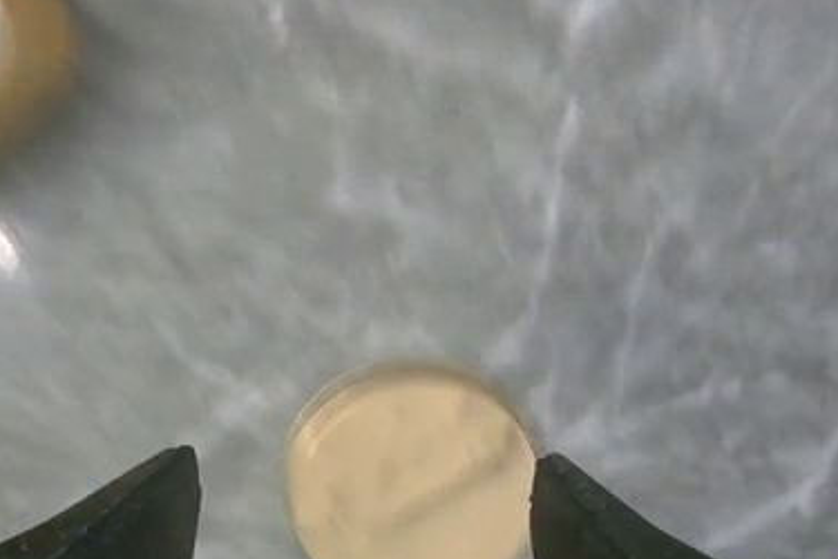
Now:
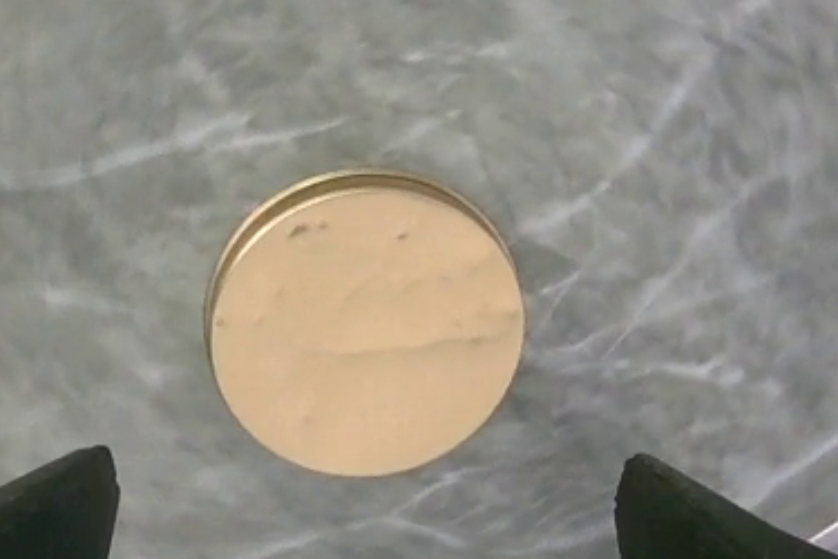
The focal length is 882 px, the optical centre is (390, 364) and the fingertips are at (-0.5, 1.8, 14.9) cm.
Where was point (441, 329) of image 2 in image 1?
[460, 463]
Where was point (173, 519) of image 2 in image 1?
out of view
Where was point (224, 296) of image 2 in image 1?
[296, 510]
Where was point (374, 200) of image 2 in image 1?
[363, 397]
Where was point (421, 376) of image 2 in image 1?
[464, 505]
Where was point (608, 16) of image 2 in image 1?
[466, 190]
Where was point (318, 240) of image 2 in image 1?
[339, 443]
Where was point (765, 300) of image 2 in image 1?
[721, 318]
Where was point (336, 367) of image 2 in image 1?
[399, 526]
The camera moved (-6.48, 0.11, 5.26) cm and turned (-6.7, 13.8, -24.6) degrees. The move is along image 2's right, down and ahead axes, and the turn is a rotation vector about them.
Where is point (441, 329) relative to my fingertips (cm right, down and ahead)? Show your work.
Same point in image 1: (460, 463)
Lens distortion: small
With the camera's turn undone = (460, 463) rotated by (6.7, -13.8, 24.6) degrees = (227, 338)
Shift in x = 227 − 441 = -214 px
Pixels from centre = 227 − 390 = -163 px
Depth = (focal length × move right − pixels from centre × move ahead) ÷ shift = (882 × (-6.48) − (-163) × 5.26) ÷ (-214) = (-5715.36 − (-857.38)) ÷ (-214) = -4857.98 ÷ (-214) = 22.7 cm
Right of the camera = (x − centre x) × depth ÷ focal length = (441 − 390) × 22.7 ÷ 882 = 1.3 cm
Down from the camera = (y − centre y) × depth ÷ focal length = (329 − 364) × 22.7 ÷ 882 = -0.9 cm
Offset = (right, down, depth) − fingertips = (1.3, -0.9, 22.7) − (-0.5, 1.8, 14.9) = (1.8, -2.7, 7.8) cm
Between the fingers? no
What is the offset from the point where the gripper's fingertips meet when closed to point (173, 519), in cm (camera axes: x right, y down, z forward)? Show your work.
Same point in image 1: out of view, so can't triangulate
Depth by eye ≈ 25.7 cm
Right of the camera = (x − centre x) × depth ÷ focal length = (173 − 390) × 25.7 ÷ 882 = -6.3 cm
Down from the camera = (y − centre y) × depth ÷ focal length = (519 − 364) × 25.7 ÷ 882 = 4.5 cm
Offset = (right, down, depth) − fingertips = (-6.3, 4.5, 25.7) − (-0.5, 1.8, 14.9) = (-5.8, 2.7, 10.8) cm
Between the fingers? no
